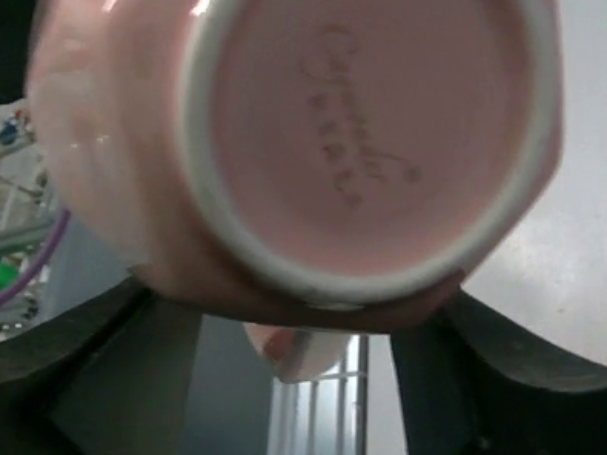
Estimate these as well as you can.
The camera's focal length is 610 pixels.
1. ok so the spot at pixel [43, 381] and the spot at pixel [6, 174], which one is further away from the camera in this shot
spot at pixel [6, 174]
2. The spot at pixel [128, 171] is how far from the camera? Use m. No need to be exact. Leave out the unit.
0.06
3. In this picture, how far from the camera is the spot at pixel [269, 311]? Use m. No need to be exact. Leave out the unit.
0.07
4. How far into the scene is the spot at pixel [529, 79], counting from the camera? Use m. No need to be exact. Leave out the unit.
0.07
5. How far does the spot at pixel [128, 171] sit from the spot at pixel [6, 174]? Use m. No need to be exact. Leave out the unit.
2.37
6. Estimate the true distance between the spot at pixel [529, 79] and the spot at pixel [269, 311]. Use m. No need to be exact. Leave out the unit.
0.04
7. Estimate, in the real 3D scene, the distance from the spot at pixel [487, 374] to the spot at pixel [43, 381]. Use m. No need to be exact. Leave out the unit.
0.05
